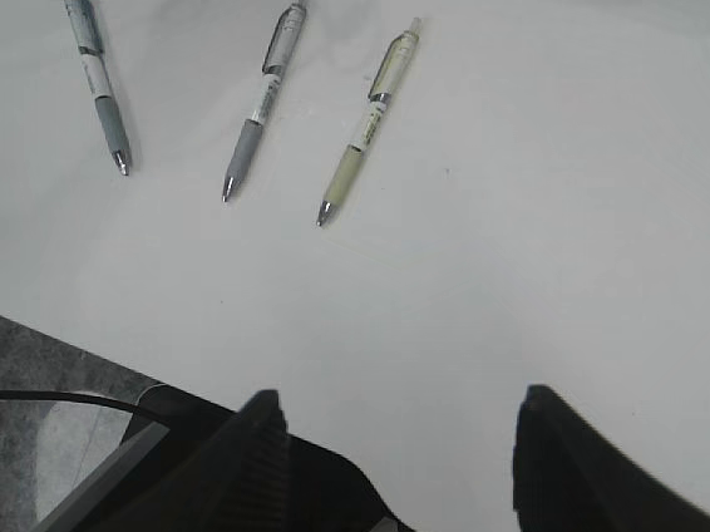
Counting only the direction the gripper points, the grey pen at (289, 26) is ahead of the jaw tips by 342 mm.
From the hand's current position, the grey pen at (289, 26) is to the left.
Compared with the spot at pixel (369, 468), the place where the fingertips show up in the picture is higher.
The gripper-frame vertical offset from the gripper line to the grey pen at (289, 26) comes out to 54 mm up.
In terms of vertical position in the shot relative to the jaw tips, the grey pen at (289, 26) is further up.
